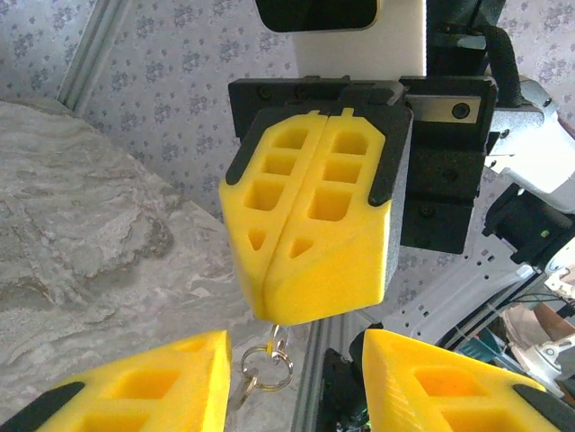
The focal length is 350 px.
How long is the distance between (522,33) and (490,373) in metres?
0.743

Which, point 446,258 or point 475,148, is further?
point 446,258

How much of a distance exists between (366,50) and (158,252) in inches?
20.85

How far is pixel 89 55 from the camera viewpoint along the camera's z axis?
2.342 feet

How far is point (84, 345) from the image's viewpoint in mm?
378

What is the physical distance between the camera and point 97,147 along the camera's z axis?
2.327 feet

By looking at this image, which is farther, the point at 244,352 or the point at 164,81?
the point at 164,81

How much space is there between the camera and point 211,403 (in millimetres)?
75

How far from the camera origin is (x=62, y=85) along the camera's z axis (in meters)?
0.742

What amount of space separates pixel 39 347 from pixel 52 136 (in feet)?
1.454

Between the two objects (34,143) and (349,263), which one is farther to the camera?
(34,143)

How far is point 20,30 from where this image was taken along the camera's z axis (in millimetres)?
614

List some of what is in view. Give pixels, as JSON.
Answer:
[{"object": "key ring", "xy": [267, 367]}]

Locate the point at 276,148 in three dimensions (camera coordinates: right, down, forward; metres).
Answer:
(-0.003, -0.018, 0.096)

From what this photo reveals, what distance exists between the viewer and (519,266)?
378mm

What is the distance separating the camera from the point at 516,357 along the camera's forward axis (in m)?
1.174

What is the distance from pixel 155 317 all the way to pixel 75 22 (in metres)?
0.600

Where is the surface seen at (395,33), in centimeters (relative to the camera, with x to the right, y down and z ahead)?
(3.3, -5.5, 10.6)
